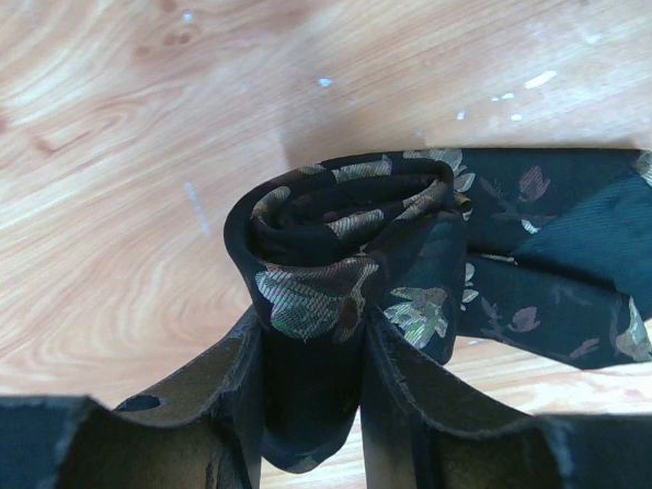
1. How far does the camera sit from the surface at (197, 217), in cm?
roughly 19.2 centimetres
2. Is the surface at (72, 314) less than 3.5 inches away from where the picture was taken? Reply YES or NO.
NO
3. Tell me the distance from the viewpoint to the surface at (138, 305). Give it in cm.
roughly 21.5 centimetres
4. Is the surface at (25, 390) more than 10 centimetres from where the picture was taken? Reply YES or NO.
YES
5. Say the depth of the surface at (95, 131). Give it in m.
roughly 0.183 metres
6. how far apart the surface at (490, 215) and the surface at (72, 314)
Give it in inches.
roughly 7.6 inches
